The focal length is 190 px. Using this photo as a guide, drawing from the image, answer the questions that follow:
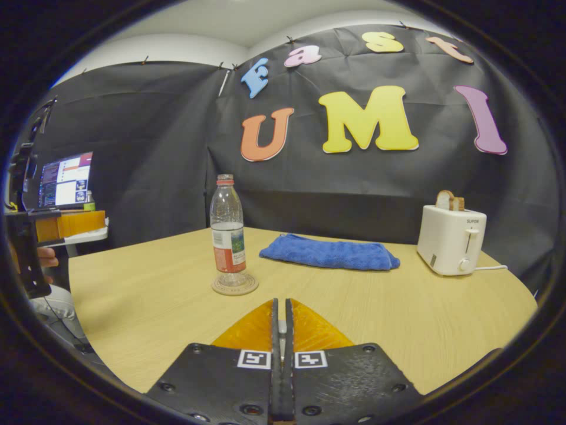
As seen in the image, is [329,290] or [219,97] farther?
[219,97]

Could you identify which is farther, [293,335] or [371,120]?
[371,120]

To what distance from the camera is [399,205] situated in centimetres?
53.5

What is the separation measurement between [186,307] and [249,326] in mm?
209

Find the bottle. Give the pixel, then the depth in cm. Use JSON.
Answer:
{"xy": [228, 230], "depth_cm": 29.7}

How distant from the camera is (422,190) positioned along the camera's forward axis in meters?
0.478

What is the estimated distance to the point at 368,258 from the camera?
0.411 meters

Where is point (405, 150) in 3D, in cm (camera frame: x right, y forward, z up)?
(40.7, 50.0, 23.9)

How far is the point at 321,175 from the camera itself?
27.56 inches

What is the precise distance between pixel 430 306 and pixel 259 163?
884 mm

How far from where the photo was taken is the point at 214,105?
1.107 m

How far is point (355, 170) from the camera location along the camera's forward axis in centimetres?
62.2

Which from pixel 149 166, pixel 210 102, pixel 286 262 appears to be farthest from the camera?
pixel 210 102

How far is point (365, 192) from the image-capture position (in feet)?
1.973

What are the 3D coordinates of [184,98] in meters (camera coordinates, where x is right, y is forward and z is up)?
(-0.680, 0.940, 0.905)

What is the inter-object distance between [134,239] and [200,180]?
58.0 centimetres

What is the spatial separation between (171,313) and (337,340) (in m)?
0.255

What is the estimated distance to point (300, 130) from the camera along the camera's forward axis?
0.750 metres
